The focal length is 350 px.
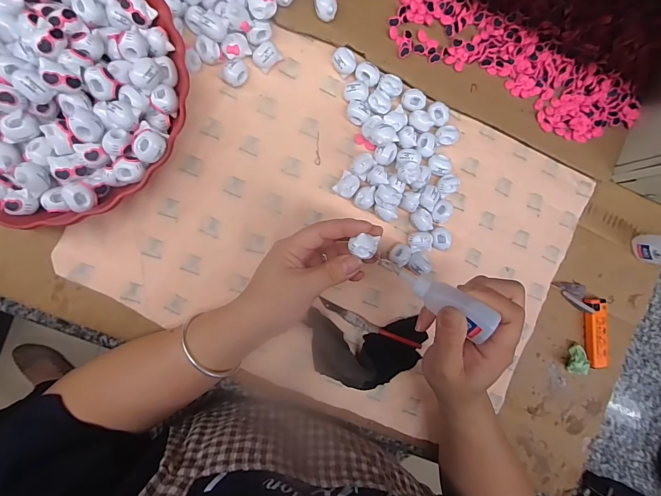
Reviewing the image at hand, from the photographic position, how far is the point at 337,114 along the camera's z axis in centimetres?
36.8

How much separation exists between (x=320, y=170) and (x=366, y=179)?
0.048 metres

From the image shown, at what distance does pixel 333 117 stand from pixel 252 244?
0.510 feet

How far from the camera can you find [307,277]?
281 millimetres

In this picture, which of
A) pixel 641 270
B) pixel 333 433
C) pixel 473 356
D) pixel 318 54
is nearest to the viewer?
pixel 473 356

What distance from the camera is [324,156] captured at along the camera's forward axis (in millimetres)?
365

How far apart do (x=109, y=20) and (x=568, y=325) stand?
0.559 metres

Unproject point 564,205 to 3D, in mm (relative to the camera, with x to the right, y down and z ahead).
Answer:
(268, -48, 407)

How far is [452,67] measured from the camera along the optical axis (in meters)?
0.367

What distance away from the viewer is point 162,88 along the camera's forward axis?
301 millimetres

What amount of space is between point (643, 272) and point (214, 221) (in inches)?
19.72

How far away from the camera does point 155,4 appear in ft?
0.983

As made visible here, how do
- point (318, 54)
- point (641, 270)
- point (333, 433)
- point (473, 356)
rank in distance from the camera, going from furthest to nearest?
point (641, 270), point (318, 54), point (333, 433), point (473, 356)

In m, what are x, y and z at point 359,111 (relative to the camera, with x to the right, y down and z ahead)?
(0.029, -0.136, 0.354)

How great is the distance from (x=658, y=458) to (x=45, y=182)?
0.723 meters

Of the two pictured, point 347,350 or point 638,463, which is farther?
point 638,463

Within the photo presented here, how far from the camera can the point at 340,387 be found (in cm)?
37.0

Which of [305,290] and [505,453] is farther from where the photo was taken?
[505,453]

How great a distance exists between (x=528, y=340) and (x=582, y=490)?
0.637 ft

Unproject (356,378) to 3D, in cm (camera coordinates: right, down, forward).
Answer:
(2.8, 13.8, 37.4)

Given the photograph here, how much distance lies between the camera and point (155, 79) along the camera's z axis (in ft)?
0.966

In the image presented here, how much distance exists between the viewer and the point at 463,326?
24.5 cm

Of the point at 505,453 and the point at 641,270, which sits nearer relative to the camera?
the point at 505,453
